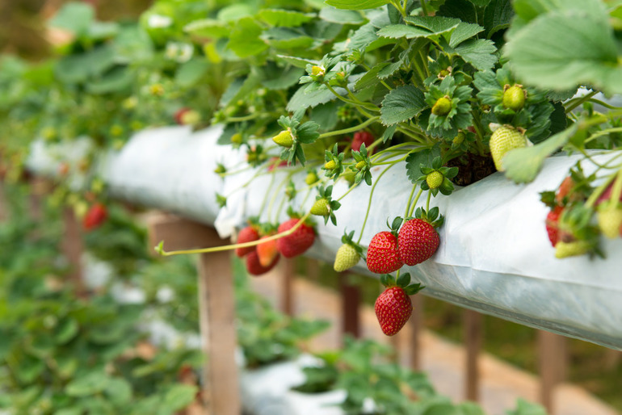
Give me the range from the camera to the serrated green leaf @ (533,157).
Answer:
20.7 inches.
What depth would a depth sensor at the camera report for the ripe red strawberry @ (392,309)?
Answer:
26.0 inches.
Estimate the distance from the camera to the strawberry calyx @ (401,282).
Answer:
26.7 inches.
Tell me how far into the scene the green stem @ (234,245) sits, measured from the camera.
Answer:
29.1 inches.
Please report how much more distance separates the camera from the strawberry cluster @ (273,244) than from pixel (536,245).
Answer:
10.3 inches.
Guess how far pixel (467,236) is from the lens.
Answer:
24.0 inches.
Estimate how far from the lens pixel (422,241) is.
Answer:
24.6 inches.
